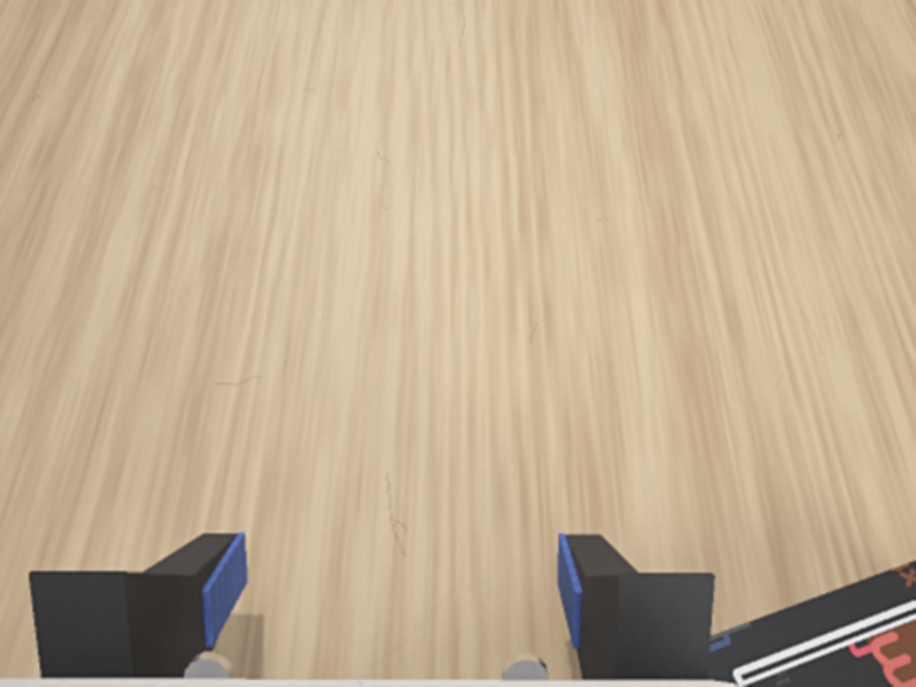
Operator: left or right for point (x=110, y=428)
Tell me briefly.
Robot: Left, as far as I can tell.
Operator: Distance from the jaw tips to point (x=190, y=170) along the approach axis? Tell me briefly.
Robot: About 2.7 inches.
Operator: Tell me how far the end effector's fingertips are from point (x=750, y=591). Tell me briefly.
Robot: About 2.6 inches.
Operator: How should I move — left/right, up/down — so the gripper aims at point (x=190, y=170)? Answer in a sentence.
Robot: 2.2 inches to the left and 2.6 inches up should do it.
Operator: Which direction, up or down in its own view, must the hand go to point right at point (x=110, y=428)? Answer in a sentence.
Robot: The gripper should go up.
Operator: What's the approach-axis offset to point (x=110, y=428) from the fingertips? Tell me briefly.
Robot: 0.9 inches.
